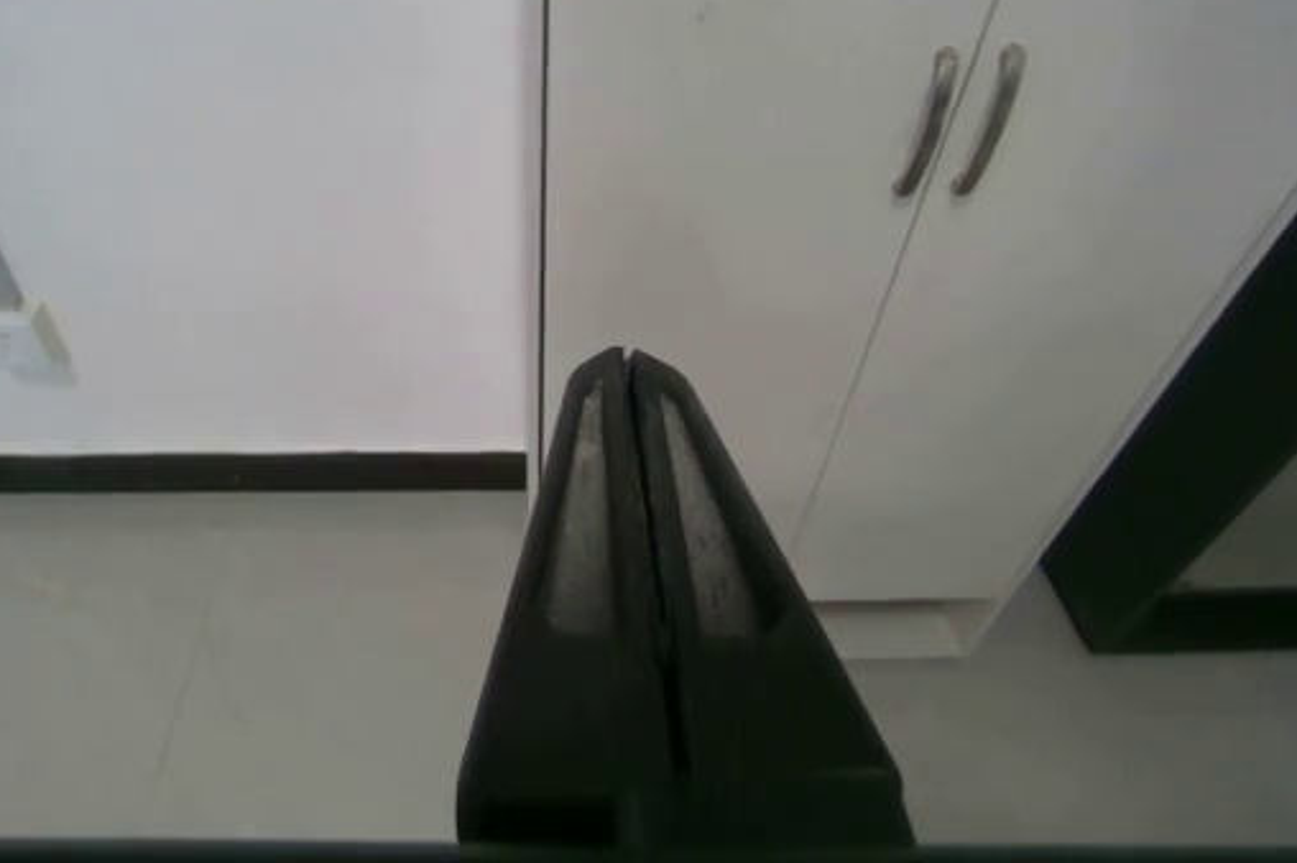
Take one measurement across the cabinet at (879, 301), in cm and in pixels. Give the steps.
Actual span ≈ 55.2 cm
Opposite edges: (543, 298), (1217, 305)
Apparent span = √((1217 - 543)² + (305 - 298)²) = 674 px
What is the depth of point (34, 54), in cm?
80.4
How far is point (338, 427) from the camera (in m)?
1.17
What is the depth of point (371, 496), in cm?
124.7
